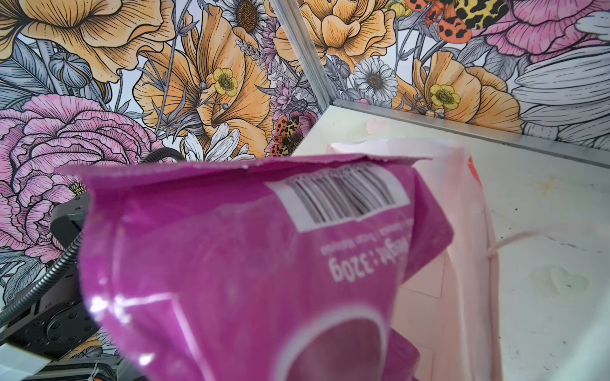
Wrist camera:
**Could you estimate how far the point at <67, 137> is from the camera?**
39.6 cm

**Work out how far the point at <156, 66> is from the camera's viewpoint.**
43.1 cm

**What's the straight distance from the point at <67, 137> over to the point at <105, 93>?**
10.2 cm

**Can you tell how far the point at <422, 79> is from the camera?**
44.8 cm

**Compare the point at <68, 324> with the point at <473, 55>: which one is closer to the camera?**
the point at <68, 324>

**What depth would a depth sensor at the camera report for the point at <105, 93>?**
40.2 cm

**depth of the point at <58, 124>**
38.3 cm

